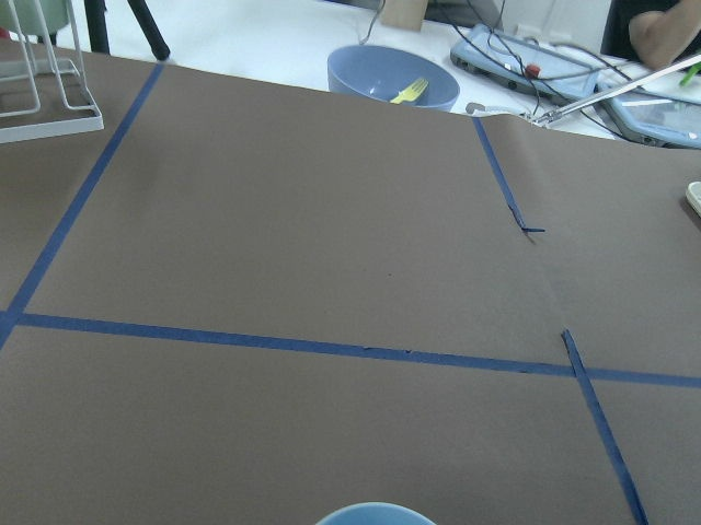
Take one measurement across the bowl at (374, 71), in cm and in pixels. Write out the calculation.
Physical size: about 19.9 cm
Edge pixels: (328, 63), (458, 87)
Size in pixels = sqrt((458 - 328)^2 + (87 - 63)^2) = 132 px
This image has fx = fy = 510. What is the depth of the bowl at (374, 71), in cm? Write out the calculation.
Distance from the camera = focal length * physical size / size in pixels = 510 * 19.9 / 132 = 76.9 cm
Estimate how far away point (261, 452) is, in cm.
29.6
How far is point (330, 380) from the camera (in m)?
0.341
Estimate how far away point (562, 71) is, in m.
1.122
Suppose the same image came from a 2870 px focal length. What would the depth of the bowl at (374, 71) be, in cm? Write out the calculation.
Distance from the camera = focal length * physical size / size in pixels = 2870 * 19.9 / 132 = 432.7 cm
